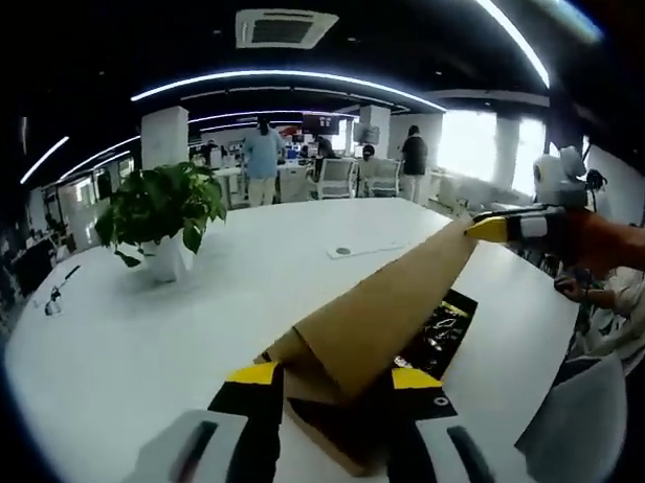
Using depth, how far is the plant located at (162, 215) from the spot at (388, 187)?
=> 3.19 metres
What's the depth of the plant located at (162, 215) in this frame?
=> 0.37 metres
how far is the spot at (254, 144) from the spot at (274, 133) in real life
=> 0.28 metres
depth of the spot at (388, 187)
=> 3.17 metres
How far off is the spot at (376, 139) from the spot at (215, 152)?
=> 3.57 metres
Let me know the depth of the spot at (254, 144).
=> 2.40 metres
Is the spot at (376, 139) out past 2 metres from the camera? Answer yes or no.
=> Yes
